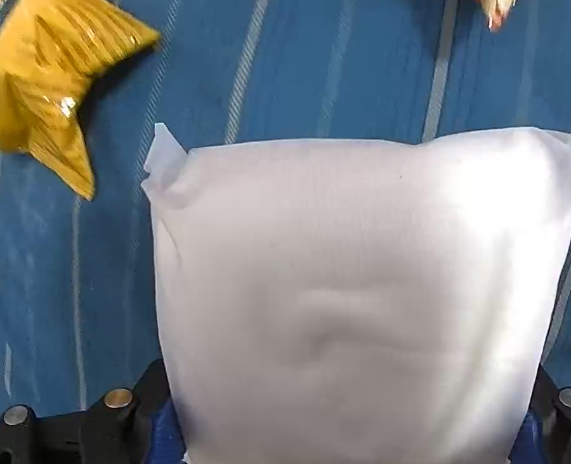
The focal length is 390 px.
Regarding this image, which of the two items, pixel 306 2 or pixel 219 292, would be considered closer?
pixel 219 292

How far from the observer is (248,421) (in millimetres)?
80

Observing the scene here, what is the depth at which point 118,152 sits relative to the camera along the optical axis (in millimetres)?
204

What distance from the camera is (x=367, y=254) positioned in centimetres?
6.9

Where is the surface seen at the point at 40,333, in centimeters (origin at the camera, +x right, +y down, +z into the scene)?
(-18.2, 7.5, 24.2)

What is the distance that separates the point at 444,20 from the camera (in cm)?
15.9

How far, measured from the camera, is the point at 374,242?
0.225ft

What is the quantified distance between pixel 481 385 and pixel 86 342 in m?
0.242

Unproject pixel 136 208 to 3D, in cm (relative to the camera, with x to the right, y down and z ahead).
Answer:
(-8.3, -1.2, 20.7)

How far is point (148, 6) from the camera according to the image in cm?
18.6

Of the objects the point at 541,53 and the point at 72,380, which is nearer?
the point at 541,53

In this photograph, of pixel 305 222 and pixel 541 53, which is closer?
pixel 305 222

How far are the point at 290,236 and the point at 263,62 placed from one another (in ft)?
0.448

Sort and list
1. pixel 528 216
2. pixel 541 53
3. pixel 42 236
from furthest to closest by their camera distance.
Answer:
pixel 42 236 > pixel 541 53 > pixel 528 216

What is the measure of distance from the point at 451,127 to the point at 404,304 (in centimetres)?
12.9

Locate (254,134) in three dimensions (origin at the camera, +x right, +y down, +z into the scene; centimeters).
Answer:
(-1.6, -4.6, 18.6)

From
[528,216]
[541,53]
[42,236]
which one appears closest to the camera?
[528,216]

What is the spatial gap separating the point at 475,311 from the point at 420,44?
0.145 meters

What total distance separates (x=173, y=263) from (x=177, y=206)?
0.038 ft

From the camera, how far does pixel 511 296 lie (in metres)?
0.066

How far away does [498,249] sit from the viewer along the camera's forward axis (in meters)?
0.065

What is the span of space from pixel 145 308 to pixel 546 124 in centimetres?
23.8

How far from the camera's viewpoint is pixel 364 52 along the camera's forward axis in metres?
0.171
